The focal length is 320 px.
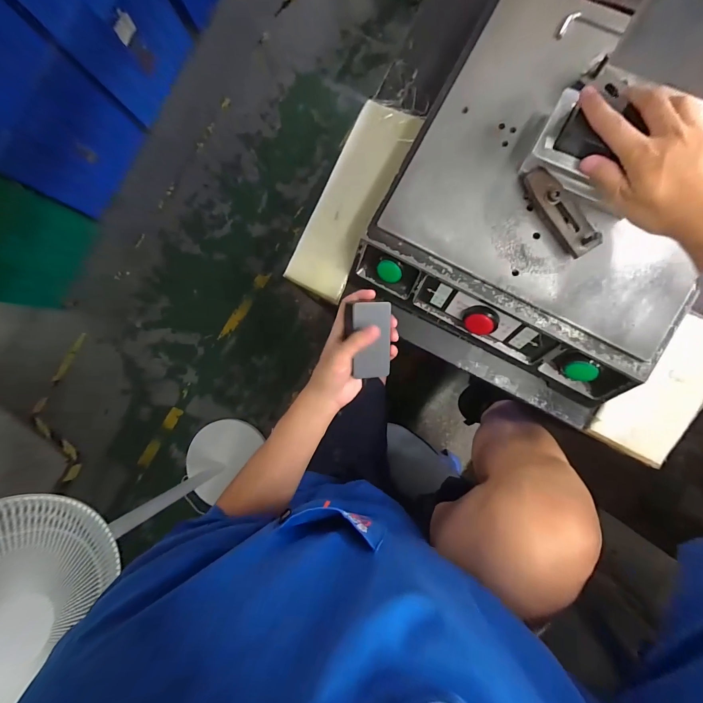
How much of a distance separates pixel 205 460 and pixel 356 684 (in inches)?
45.20

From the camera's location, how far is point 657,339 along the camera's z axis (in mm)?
365

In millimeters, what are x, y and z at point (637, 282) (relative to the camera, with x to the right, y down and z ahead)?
(330, -80, 365)

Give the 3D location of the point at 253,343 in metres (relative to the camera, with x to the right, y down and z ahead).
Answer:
(-0.379, -0.032, 1.224)

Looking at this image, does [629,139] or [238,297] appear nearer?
[629,139]

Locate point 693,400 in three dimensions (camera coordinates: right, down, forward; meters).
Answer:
(0.447, 0.064, 0.415)

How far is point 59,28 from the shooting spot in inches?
31.04

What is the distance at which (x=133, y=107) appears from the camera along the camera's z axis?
1022mm

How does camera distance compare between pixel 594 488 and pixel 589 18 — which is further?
pixel 594 488

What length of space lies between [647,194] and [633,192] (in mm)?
12

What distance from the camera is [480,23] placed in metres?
0.39

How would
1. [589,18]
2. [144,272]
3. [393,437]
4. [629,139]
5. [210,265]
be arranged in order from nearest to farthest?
1. [629,139]
2. [589,18]
3. [393,437]
4. [144,272]
5. [210,265]

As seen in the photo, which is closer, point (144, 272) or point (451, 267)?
point (451, 267)

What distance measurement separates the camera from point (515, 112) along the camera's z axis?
382 millimetres

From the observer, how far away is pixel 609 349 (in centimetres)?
37.2

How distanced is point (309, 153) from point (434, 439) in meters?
1.11

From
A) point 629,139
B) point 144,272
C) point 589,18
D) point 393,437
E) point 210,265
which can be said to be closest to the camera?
point 629,139

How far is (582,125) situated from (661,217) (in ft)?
0.40

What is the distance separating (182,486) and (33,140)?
1.03 m

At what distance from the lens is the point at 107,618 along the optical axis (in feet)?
0.58

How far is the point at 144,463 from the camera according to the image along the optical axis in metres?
1.22

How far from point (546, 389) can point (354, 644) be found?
408mm

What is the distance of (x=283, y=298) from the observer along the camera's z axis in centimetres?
118.5
